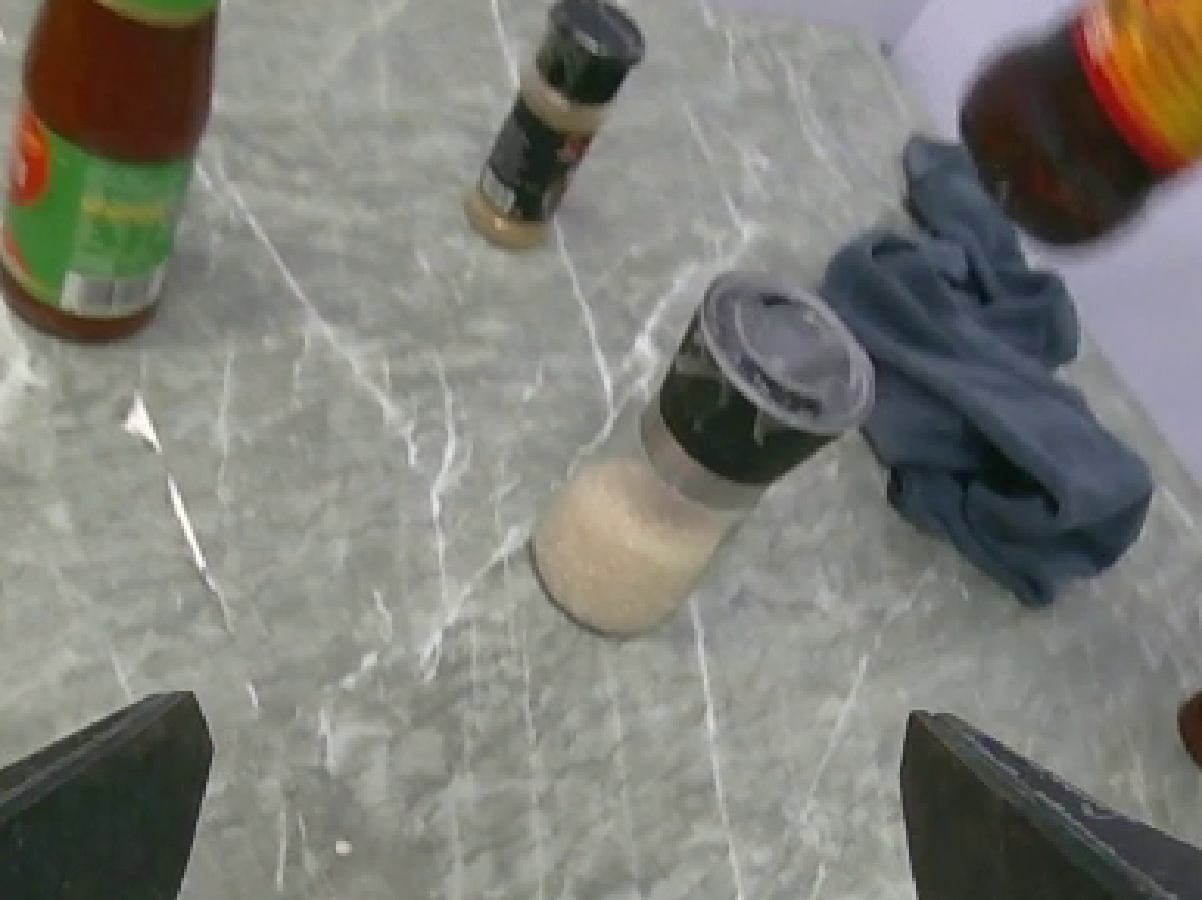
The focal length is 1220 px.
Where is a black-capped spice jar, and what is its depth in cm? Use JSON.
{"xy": [593, 48], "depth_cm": 46.9}
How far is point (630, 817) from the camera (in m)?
0.416
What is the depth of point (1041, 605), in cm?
58.8
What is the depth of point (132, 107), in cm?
34.2
